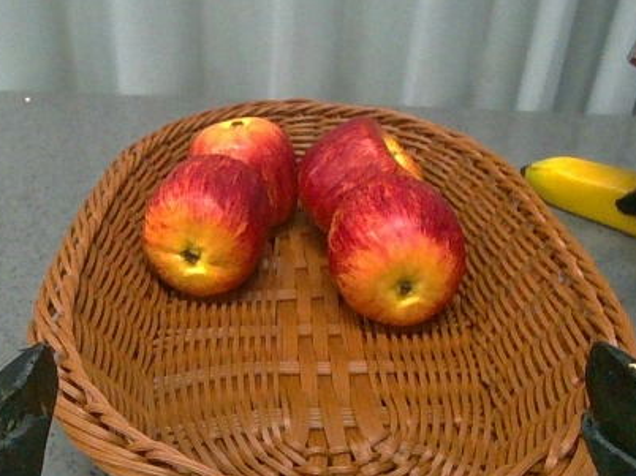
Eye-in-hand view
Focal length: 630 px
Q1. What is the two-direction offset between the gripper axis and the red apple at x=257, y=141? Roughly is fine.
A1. left by 1cm, then down by 7cm

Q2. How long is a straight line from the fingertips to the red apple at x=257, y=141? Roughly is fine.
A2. 27cm

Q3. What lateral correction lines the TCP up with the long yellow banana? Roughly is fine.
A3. right by 22cm

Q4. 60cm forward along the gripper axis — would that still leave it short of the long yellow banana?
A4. no

